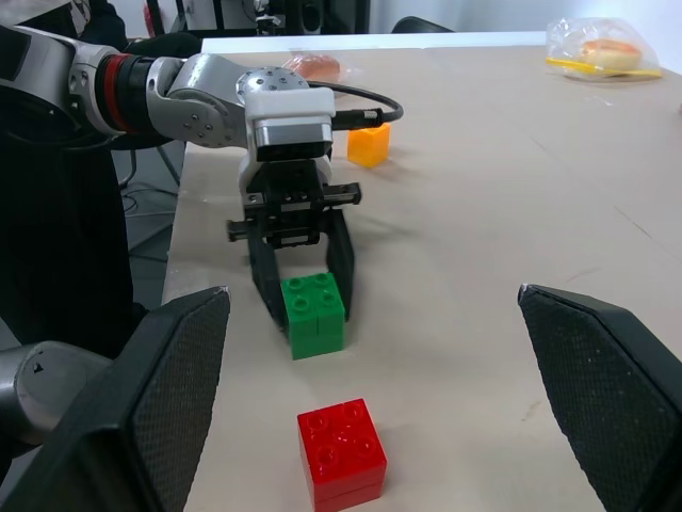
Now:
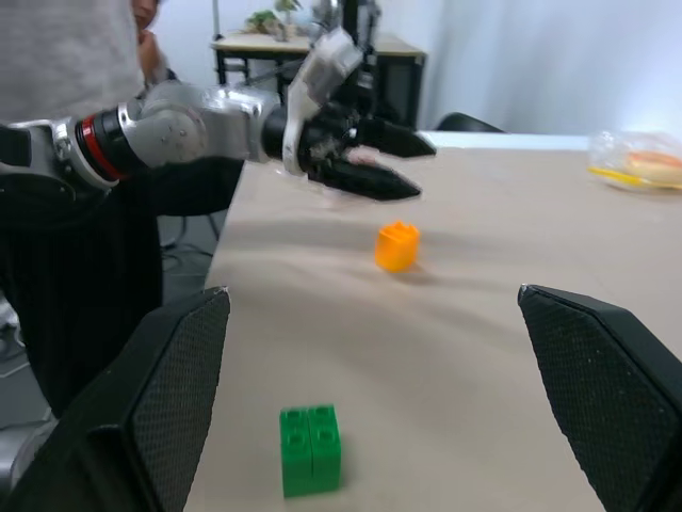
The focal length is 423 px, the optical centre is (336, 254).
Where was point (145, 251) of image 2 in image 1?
[100, 185]
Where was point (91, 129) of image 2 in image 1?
moved
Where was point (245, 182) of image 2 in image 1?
hidden
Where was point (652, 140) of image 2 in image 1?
[607, 26]
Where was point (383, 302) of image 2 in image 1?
hidden
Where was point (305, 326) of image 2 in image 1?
hidden
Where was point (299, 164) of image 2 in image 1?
moved
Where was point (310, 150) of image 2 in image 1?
moved
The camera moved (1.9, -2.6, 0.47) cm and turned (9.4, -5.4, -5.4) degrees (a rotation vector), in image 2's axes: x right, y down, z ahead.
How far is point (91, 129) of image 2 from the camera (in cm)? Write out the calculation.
Same point in image 1: it moved, so can't triangulate
Estimated depth ~ 33.9 cm
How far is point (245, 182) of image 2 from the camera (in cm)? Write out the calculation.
Same point in image 1: hidden, so can't triangulate
Estimated depth ~ 58.3 cm
